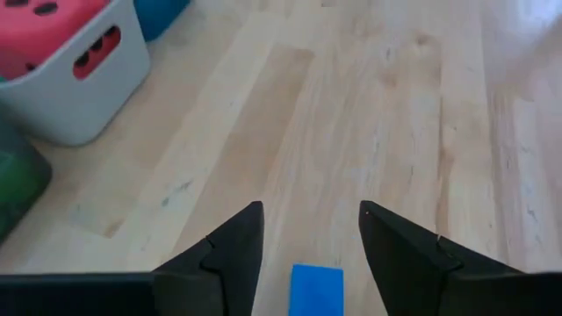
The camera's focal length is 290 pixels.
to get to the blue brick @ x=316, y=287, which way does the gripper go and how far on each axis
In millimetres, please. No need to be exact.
Right 10 millimeters / down 75 millimeters / forward 38 millimeters
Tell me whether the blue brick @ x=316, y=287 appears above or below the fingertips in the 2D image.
Below
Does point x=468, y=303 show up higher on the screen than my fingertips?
No
